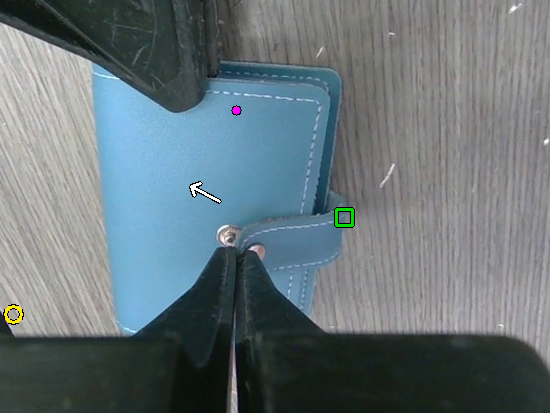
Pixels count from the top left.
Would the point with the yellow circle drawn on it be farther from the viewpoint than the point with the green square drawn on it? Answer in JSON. {"answer": true}
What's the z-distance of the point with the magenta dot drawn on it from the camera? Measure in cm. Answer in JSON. {"answer_cm": 13.5}
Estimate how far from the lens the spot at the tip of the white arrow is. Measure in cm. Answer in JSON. {"answer_cm": 14.6}
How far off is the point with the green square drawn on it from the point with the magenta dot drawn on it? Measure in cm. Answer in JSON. {"answer_cm": 4.9}
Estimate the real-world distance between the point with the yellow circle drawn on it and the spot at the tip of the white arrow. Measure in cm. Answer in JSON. {"answer_cm": 12.7}
